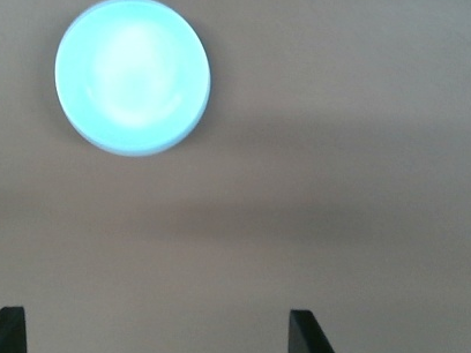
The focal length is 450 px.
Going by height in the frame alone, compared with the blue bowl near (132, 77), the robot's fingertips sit lower.
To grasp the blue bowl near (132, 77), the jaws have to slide left.
